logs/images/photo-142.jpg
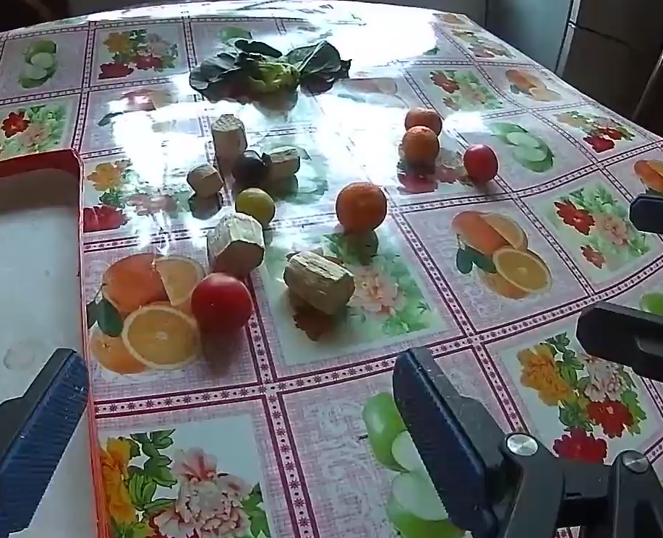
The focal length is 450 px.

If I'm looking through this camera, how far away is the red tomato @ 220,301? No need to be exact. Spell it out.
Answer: Two hundred twenty-six millimetres.
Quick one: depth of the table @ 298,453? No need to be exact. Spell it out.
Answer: One hundred ninety-eight millimetres.
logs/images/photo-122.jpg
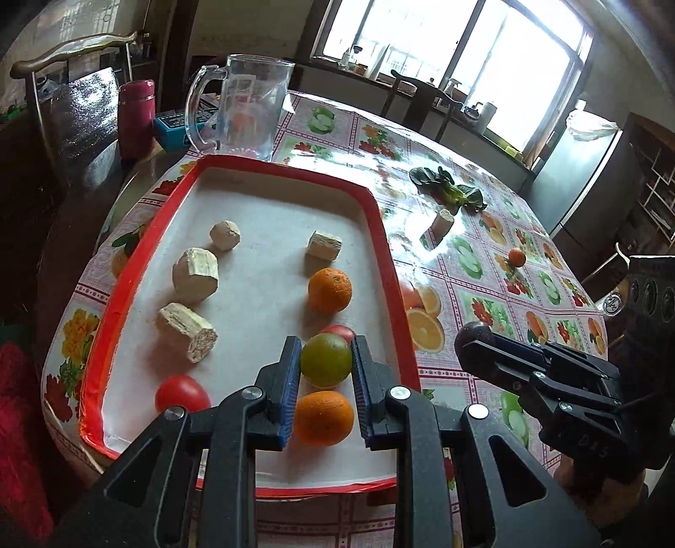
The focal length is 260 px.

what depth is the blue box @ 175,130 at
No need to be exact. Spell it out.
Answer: Two hundred eighty millimetres.
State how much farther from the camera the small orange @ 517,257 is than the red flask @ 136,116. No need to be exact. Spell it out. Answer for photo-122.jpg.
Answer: One hundred millimetres.
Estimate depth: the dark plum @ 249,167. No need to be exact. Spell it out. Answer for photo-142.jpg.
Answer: Three hundred twenty-two millimetres.
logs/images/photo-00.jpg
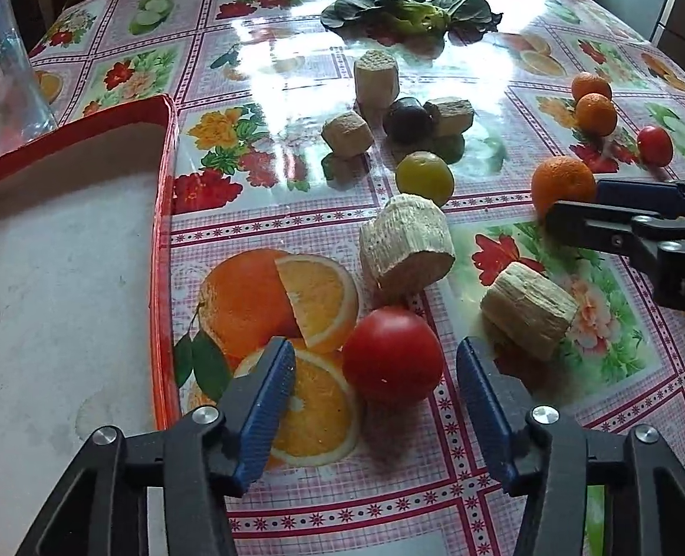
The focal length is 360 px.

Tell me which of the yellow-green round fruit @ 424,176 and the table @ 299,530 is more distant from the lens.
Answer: The yellow-green round fruit.
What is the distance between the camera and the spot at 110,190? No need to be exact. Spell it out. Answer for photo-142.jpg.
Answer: Three hundred eleven millimetres.
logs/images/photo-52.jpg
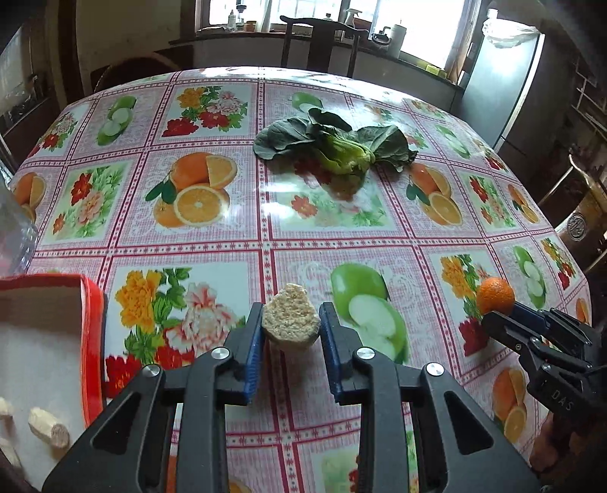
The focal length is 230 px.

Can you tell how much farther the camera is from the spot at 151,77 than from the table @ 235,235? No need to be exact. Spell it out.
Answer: Sixty-six millimetres.
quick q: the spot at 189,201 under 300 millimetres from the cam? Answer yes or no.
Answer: Yes.
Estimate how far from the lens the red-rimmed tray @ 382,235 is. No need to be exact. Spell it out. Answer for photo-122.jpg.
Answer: Two hundred fifty-three millimetres.
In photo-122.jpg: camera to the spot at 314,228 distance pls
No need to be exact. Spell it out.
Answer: Two hundred sixty-six millimetres.
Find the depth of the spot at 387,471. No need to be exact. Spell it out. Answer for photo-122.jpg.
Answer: One hundred thirty-five millimetres.
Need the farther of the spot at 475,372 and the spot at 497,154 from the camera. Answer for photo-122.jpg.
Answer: The spot at 497,154.
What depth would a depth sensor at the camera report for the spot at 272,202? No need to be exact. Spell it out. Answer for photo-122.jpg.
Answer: Two hundred seventy-four millimetres.
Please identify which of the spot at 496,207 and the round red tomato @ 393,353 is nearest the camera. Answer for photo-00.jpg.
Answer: The round red tomato @ 393,353.
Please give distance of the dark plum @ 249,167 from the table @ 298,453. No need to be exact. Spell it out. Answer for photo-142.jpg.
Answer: Two hundred ten millimetres.
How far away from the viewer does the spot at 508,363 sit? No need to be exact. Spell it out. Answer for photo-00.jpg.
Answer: One hundred twenty-seven millimetres.
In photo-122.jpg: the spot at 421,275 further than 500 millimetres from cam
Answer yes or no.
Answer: No.
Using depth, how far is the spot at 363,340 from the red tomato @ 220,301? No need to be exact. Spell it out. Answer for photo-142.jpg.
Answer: Eighty-two millimetres.
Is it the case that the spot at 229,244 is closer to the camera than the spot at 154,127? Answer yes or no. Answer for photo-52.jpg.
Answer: Yes.
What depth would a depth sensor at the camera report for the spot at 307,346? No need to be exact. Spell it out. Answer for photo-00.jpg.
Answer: One hundred thirty-three millimetres.
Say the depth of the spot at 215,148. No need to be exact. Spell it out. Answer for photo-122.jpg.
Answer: Two hundred sixty-eight millimetres.
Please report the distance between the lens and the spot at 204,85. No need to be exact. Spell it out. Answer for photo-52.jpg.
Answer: Two hundred thirty-five millimetres.
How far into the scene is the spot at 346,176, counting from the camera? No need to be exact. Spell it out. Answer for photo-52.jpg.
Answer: Two hundred thirteen millimetres.
